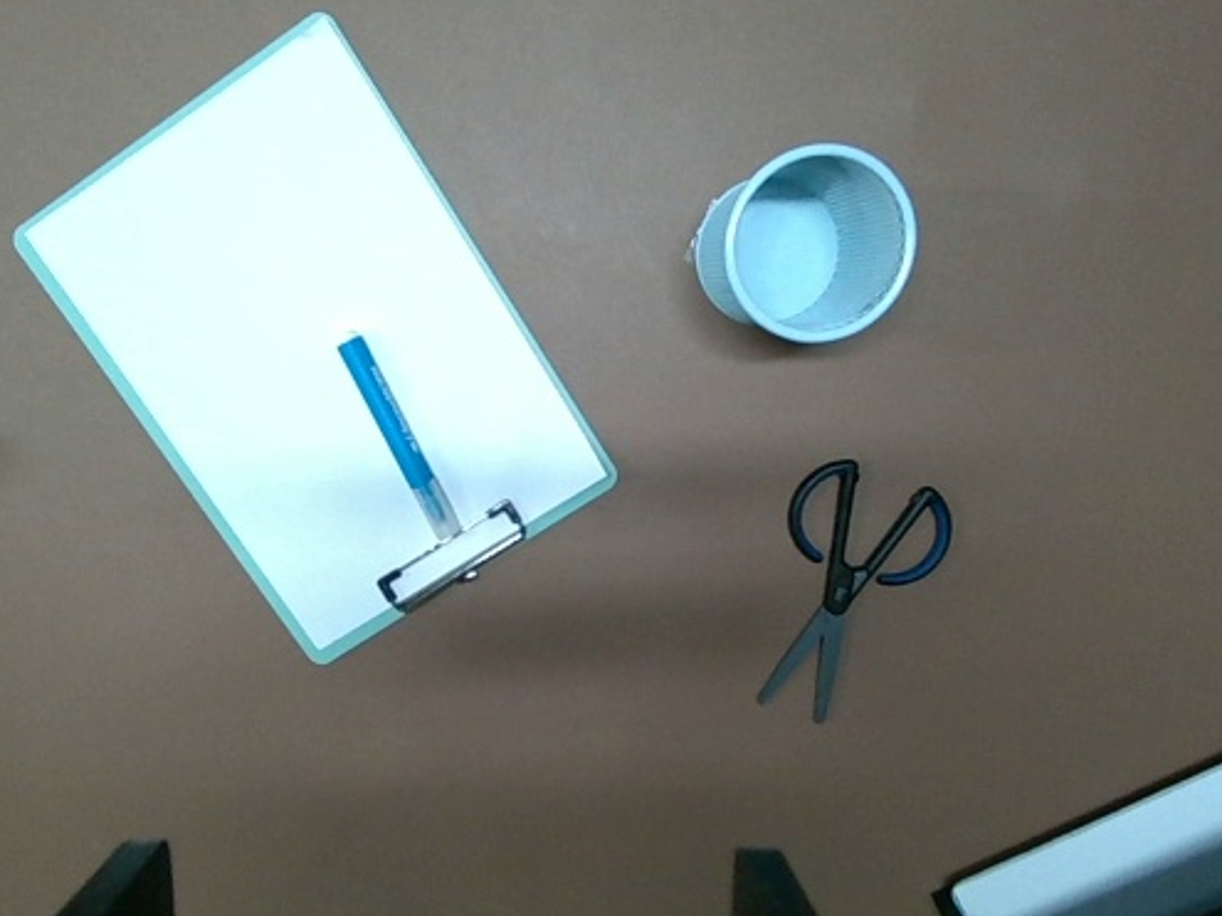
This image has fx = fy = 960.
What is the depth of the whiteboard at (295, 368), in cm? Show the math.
Physical size: about 22.1 cm
Endpoints: (169, 459), (472, 242)
Size in pixels = sqrt((472 - 169)^2 + (459 - 242)^2) = 373 px
Distance = focal length * physical size / size in pixels = 960 * 22.1 / 373 = 56.9 cm
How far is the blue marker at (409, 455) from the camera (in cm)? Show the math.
Physical size: about 12.9 cm
Endpoints: (349, 341), (452, 537)
Size in pixels = sqrt((452 - 349)^2 + (537 - 341)^2) = 221 px
Distance = focal length * physical size / size in pixels = 960 * 12.9 / 221 = 56.0 cm
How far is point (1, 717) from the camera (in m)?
0.608
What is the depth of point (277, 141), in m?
0.531
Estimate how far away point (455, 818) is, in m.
0.616
